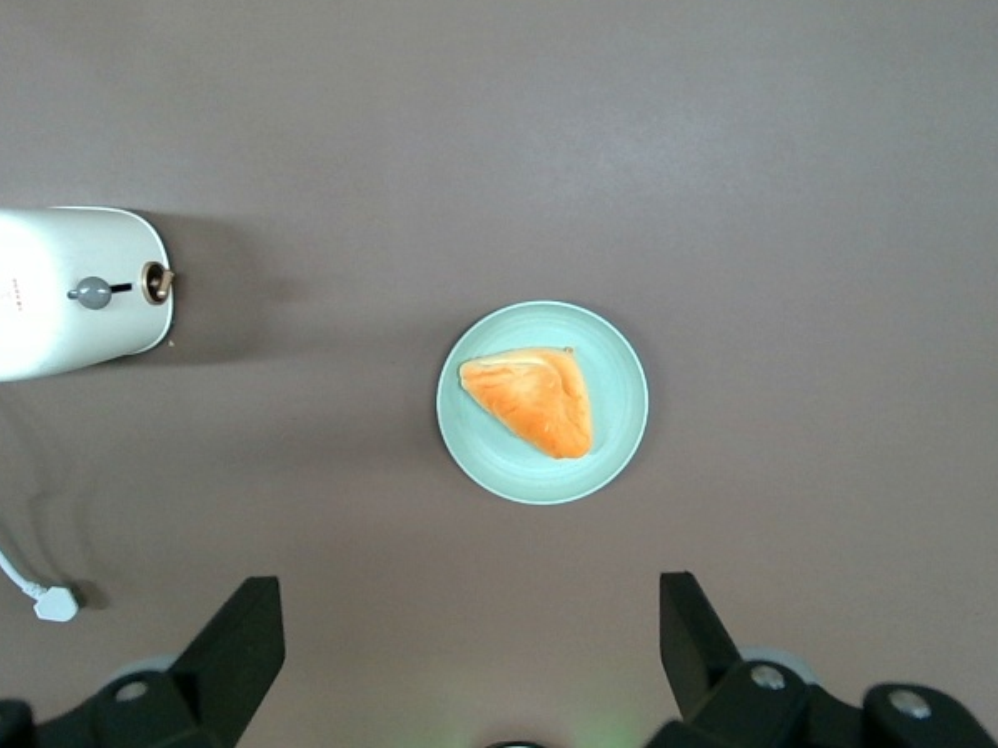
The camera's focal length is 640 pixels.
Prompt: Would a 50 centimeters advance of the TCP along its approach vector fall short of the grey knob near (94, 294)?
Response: nope

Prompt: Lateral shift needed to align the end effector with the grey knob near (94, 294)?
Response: From here, 30.6 centimeters left.

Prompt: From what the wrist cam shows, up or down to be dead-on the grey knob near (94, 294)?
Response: Looks like up.

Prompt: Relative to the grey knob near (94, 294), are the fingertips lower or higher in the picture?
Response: The fingertips are lower in the picture.

